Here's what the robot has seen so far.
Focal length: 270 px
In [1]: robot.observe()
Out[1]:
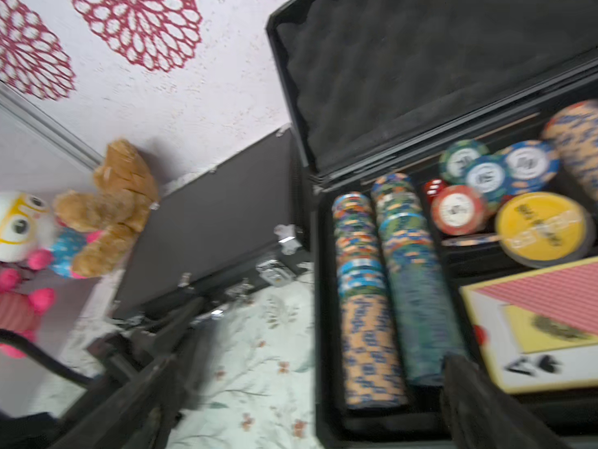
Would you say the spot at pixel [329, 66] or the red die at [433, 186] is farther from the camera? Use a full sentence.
Of the pair the spot at pixel [329, 66] and the red die at [433, 186], the one farther out is the spot at pixel [329, 66].

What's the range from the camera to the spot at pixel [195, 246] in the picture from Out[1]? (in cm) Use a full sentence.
The camera sees the spot at pixel [195, 246] in the picture from Out[1] at a depth of 36.0 cm.

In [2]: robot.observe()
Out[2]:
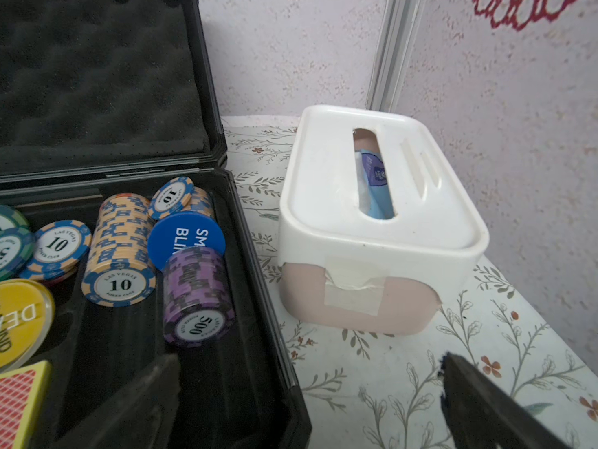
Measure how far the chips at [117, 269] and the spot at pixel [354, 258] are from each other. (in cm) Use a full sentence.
The Euclidean distance from the chips at [117, 269] to the spot at pixel [354, 258] measures 14.7 cm.

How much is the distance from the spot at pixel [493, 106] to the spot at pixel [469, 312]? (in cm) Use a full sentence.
The spot at pixel [493, 106] and the spot at pixel [469, 312] are 23.1 cm apart.

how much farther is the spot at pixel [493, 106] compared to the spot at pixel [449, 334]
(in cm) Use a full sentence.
The front-to-back separation from the spot at pixel [449, 334] back to the spot at pixel [493, 106] is 10.1 cm.

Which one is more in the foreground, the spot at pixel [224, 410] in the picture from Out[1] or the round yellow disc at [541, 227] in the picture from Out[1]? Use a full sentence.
Looking at the spot at pixel [224, 410] in the picture from Out[1] and the round yellow disc at [541, 227] in the picture from Out[1], the camera sits closer to the round yellow disc at [541, 227] in the picture from Out[1].

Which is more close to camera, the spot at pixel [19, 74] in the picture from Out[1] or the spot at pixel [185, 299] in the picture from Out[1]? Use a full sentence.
Between the spot at pixel [185, 299] in the picture from Out[1] and the spot at pixel [19, 74] in the picture from Out[1], the nearer to the camera turns out to be the spot at pixel [185, 299] in the picture from Out[1].

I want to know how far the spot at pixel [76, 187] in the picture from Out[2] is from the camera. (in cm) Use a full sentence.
The camera is separated from the spot at pixel [76, 187] in the picture from Out[2] by 22.0 cm.

